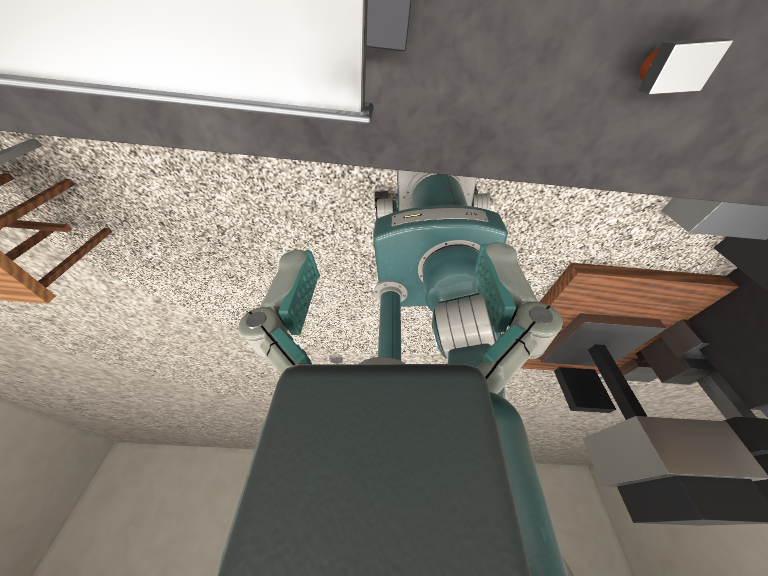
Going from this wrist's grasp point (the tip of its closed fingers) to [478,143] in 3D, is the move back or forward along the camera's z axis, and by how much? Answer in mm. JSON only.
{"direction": "forward", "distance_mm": 311}

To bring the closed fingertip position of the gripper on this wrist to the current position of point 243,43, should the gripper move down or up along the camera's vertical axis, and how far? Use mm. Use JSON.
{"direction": "up", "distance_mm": 97}

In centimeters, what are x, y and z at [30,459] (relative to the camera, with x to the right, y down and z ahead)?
(-558.0, 270.7, 427.7)

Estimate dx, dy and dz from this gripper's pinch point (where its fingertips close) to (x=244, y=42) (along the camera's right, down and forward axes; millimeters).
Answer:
(-67, -97, 2)

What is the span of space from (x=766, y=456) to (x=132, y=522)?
828.5cm

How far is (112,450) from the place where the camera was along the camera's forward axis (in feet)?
18.492

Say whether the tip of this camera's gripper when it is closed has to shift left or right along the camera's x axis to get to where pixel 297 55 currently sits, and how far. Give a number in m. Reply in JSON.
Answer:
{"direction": "left", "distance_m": 0.044}

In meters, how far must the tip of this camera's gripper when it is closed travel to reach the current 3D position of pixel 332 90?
0.091

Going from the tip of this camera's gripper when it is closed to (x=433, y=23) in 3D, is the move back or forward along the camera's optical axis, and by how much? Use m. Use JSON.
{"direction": "forward", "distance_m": 0.212}

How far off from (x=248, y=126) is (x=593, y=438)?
2.428 m

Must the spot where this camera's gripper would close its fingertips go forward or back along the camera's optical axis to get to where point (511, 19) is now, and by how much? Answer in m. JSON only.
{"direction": "forward", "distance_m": 0.208}

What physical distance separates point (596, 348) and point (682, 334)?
548 mm

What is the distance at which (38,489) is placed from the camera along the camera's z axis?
4416mm

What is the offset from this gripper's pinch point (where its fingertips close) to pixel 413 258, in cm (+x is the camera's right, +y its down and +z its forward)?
(6.4, -5.6, 51.1)

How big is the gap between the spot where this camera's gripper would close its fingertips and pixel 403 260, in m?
0.520

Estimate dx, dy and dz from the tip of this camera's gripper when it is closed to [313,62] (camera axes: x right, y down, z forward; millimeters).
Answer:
(-38, -92, 6)

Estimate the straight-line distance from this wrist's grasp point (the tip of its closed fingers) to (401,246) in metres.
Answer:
0.493

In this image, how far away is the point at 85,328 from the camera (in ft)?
8.043

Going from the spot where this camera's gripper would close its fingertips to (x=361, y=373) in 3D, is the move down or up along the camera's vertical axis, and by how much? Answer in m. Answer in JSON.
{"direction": "down", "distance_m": 0.025}

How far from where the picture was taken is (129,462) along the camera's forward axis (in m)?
5.526
